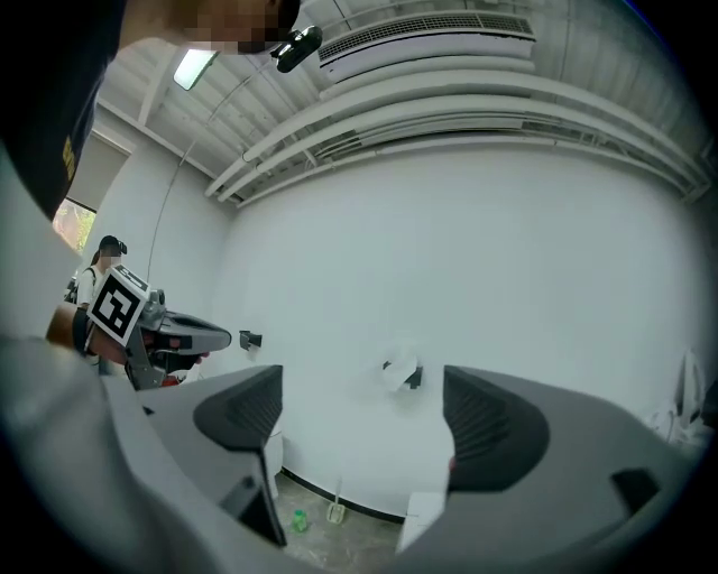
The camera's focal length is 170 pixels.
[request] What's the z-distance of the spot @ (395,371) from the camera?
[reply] about 64.3 centimetres
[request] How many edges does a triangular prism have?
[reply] Nine edges
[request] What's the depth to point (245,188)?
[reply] about 177.8 centimetres
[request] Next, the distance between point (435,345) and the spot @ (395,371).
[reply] about 21.5 centimetres
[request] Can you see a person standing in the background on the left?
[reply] Yes, a person in a dark cap is standing there.
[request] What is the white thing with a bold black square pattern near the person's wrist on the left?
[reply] It is a cube-shaped marker with a printed black-and-white pattern.
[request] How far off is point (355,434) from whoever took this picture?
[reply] about 71.1 centimetres
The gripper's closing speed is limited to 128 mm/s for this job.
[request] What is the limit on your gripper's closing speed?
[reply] The closing speed limit is 128 mm/s.
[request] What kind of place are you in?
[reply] An indoor room with plain white walls
